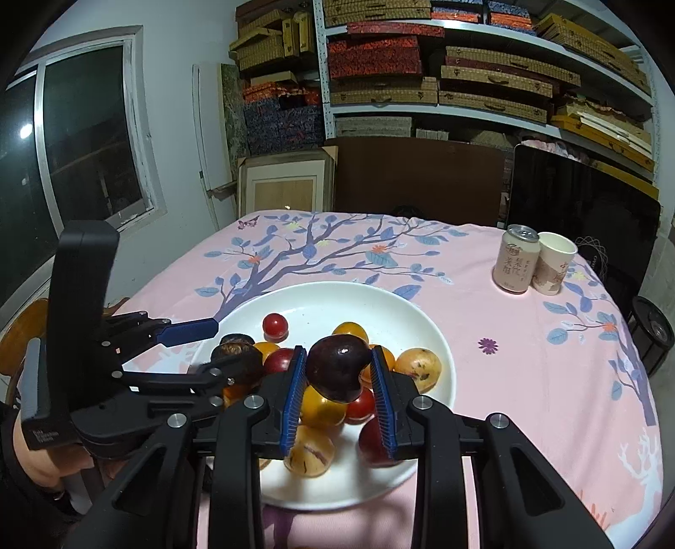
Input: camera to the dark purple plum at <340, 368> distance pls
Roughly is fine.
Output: 4 in
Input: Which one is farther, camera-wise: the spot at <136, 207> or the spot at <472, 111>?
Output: the spot at <136, 207>
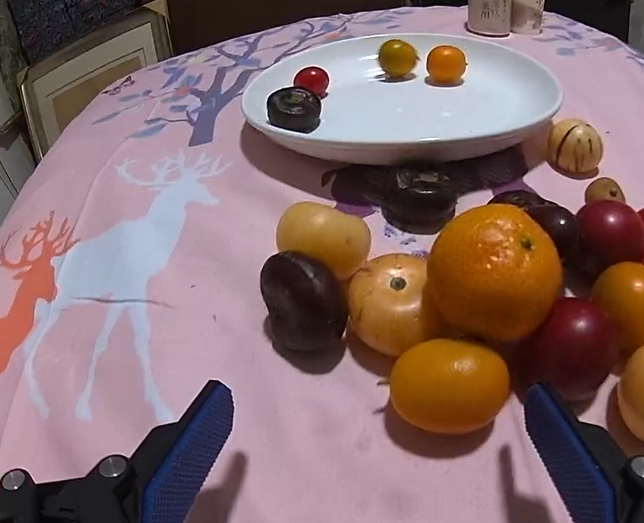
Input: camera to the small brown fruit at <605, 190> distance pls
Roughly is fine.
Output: 7 in
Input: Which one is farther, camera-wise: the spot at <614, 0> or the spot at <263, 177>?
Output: the spot at <614, 0>
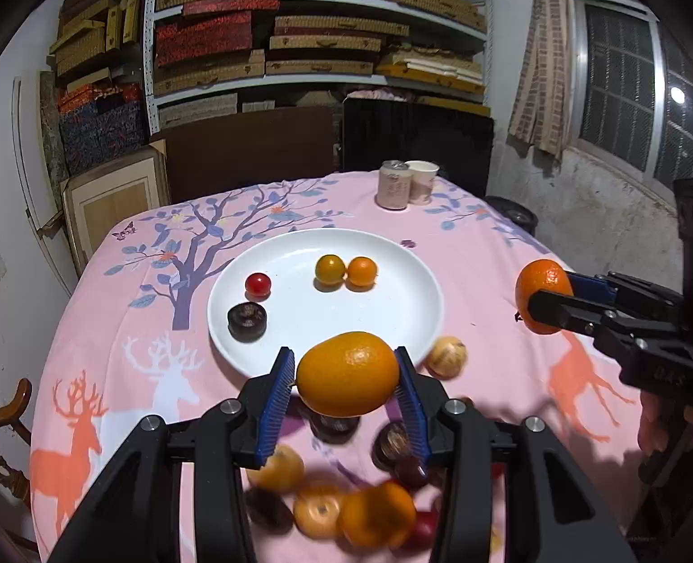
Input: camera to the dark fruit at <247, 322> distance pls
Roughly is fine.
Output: 10 in
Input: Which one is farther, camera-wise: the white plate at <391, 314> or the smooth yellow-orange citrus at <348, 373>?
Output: the white plate
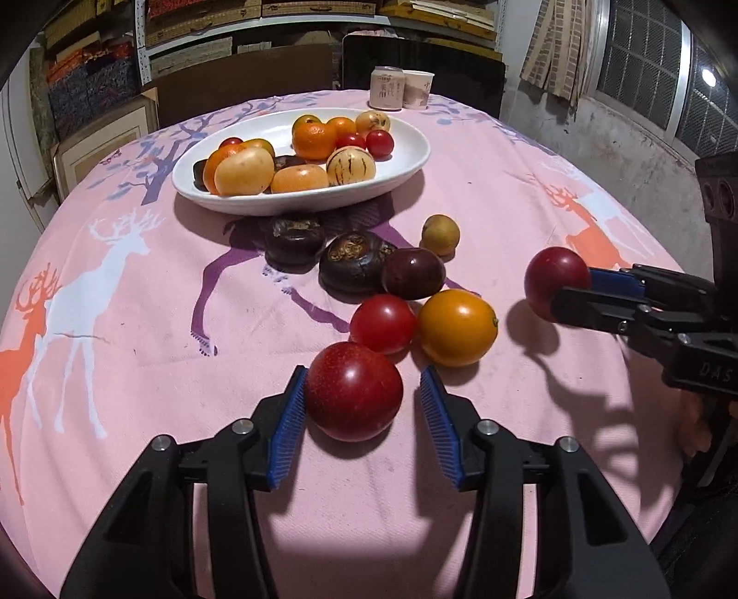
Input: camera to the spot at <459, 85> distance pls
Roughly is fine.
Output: 45 in
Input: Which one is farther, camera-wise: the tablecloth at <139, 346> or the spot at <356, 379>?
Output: the tablecloth at <139, 346>
